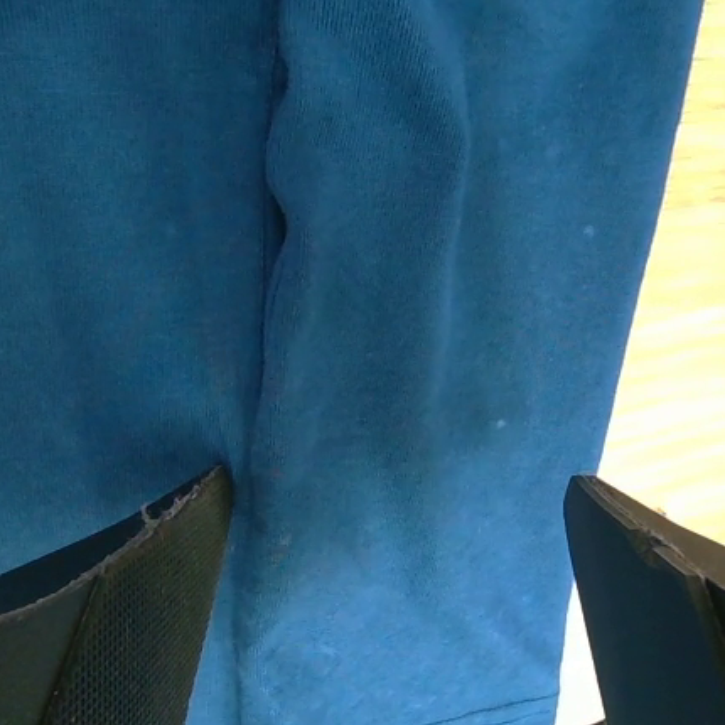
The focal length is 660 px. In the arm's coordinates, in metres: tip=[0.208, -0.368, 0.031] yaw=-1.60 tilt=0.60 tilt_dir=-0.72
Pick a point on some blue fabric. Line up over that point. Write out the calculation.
Blue fabric: at (316, 245)
Spot straight below the gripper: (384, 468)
Gap right in the image ≈ -0.014 m
Gap up in the image ≈ 0.054 m
Image right, in the arm's axes = (cos(yaw), sin(yaw)) = (cos(-1.60), sin(-1.60)) = (-0.029, -1.000)
Image up, in the arm's axes = (-sin(yaw), cos(yaw)) = (1.000, -0.029)
Move = gap right × image right + gap up × image up = -0.014 × (-0.029, -1.000) + 0.054 × (1.000, -0.029) = (0.054, 0.012) m
Target = tip + move = (0.208, -0.368) + (0.054, 0.012) = (0.262, -0.356) m
Distance to move = √(0.054² + 0.012²) = 0.055 m
Lined up already (within 0.02 m)? 0.055 ≥ 0.02, so no
